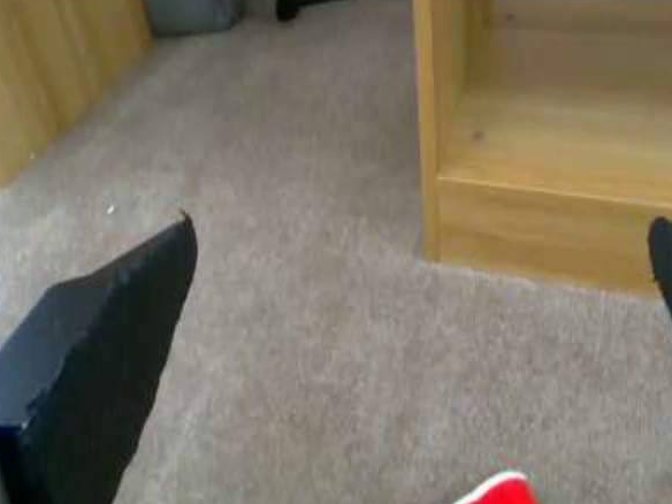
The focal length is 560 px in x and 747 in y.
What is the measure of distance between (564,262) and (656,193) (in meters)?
0.103

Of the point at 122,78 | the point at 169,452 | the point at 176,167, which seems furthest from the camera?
the point at 122,78

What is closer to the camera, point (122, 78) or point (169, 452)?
point (169, 452)

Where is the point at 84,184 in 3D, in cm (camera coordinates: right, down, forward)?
(-37.2, -7.6, 85.9)

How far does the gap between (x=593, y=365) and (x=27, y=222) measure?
75.1 cm

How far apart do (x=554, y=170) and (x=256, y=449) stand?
1.177 ft

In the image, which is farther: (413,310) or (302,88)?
(302,88)

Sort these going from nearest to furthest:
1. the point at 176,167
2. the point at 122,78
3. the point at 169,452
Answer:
1. the point at 169,452
2. the point at 176,167
3. the point at 122,78

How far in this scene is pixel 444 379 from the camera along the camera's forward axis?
1.767ft

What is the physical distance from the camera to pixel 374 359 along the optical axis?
0.569 m

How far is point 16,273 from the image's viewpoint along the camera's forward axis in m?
0.752

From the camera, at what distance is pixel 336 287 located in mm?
641

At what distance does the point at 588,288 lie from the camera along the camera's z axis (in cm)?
57.3

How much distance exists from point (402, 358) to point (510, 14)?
0.443 m

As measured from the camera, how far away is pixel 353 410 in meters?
0.537

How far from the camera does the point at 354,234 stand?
69.2 centimetres

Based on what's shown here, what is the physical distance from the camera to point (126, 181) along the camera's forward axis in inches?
33.31

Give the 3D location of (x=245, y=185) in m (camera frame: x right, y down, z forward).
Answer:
(-0.124, -0.070, 0.790)

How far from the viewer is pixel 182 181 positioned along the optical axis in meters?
0.823

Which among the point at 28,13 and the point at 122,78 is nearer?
the point at 28,13

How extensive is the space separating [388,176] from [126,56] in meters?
0.608

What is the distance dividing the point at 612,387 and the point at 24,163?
87.4 cm

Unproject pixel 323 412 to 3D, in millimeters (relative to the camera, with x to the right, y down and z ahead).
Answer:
(-11, 115, 541)
